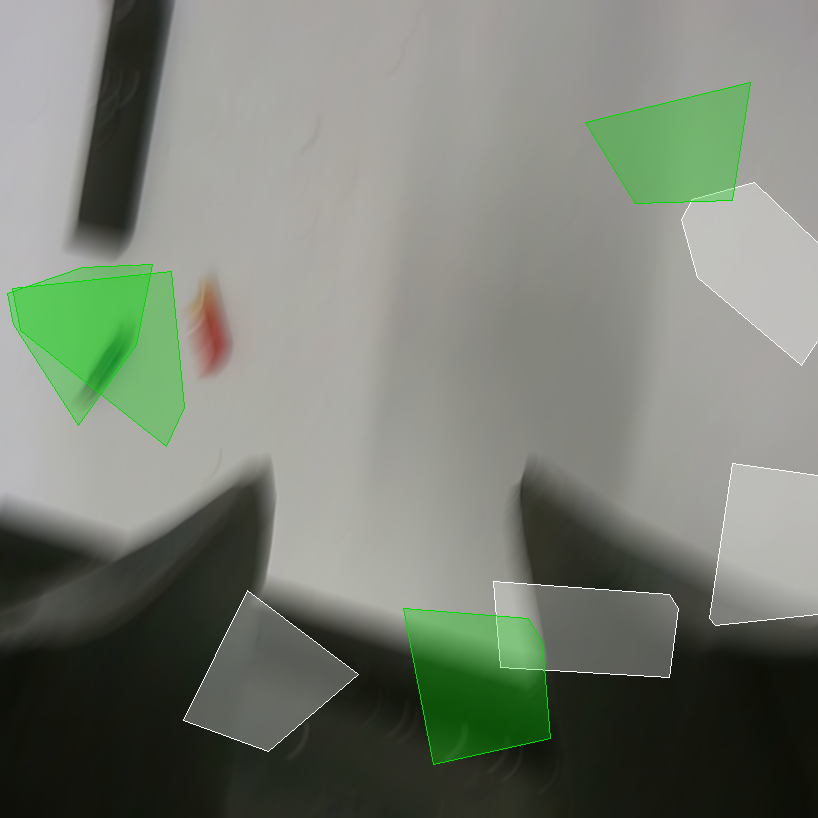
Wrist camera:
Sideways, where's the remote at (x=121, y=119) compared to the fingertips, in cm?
For the remote at (x=121, y=119): 16.3 centimetres to the left.
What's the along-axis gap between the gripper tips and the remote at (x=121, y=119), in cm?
Close to 30.5 centimetres.
